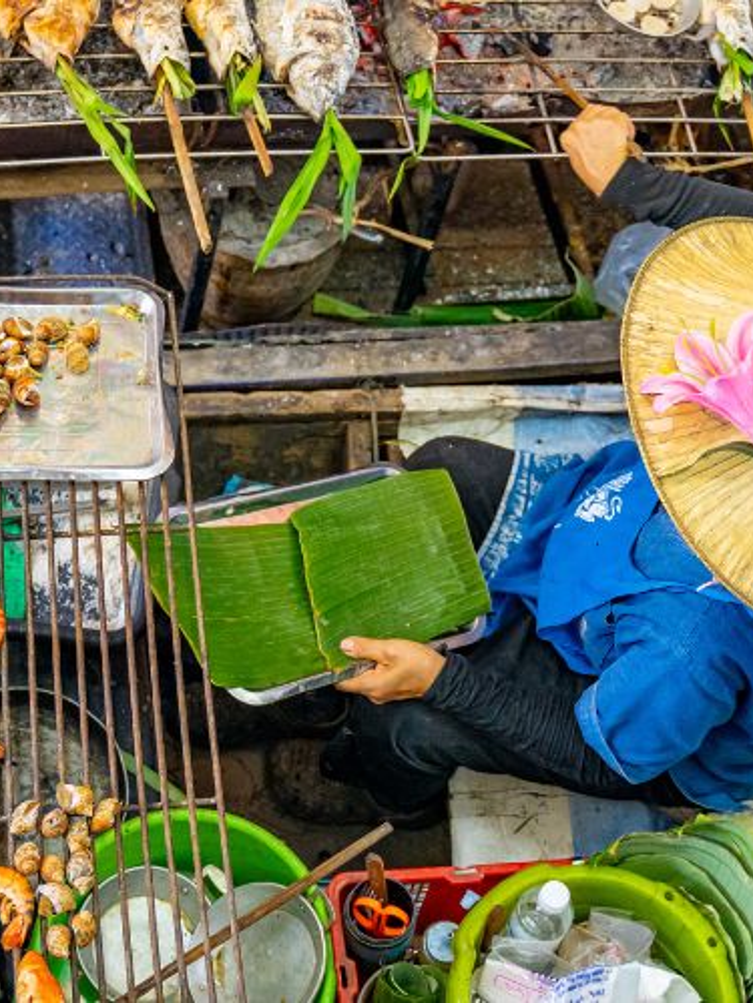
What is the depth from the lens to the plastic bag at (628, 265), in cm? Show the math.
Opposite edges: (649, 222), (599, 304)
Actual span across the view ≈ 31.4 cm
Span in the image = sqrt((649 - 599)^2 + (304 - 222)^2) = 96 px
Focal length ≈ 1420 px
Distance = focal length * actual span / span in the image = 1420 * 31.4 / 96 = 464.5 cm
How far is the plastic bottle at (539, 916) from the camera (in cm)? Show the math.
Opposite edges: (507, 919), (573, 919)
Actual span across the view ≈ 14.7 cm
Span in the image = 573 - 507 = 66 px
Distance = focal length * actual span / span in the image = 1420 * 14.7 / 66 = 316.3 cm
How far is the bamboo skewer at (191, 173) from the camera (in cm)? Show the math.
Opposite edges: (167, 94), (207, 252)
Actual span across the view ≈ 40.1 cm
Span in the image = sqrt((207 - 167)^2 + (252 - 94)^2) = 163 px
Distance = focal length * actual span / span in the image = 1420 * 40.1 / 163 = 349.3 cm
